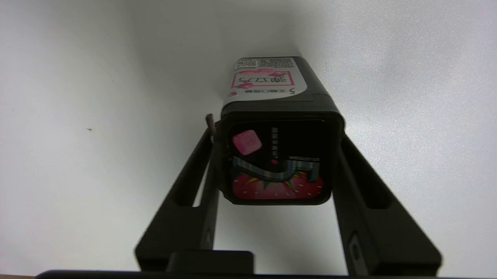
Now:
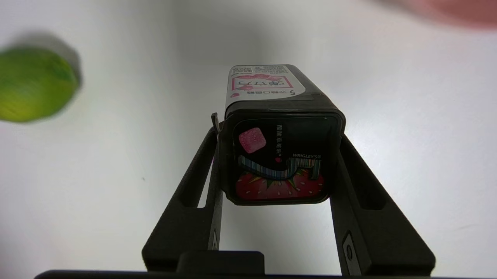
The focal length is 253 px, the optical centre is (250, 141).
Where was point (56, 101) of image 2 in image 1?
out of view
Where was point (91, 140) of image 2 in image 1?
out of view
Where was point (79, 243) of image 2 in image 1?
[12, 213]
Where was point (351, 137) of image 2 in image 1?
[427, 64]
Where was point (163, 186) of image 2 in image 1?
[122, 138]
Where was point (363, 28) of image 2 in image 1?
out of view
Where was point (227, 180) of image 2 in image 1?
on the gripper
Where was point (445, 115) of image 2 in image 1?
out of view
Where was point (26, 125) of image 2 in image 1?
out of view
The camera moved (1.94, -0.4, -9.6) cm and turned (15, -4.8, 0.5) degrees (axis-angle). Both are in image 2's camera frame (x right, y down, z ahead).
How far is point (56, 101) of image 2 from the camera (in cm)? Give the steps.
Match in image 1: out of view, so can't triangulate
Depth ≈ 22.1 cm
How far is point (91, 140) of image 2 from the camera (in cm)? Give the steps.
Match in image 1: out of view, so can't triangulate
Depth ≈ 27.3 cm
